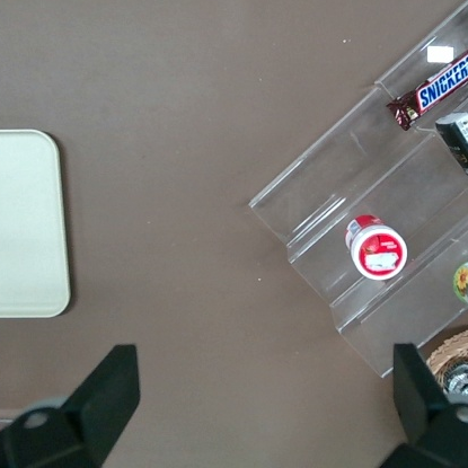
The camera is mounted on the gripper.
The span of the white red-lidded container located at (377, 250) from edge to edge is 1.9 in.
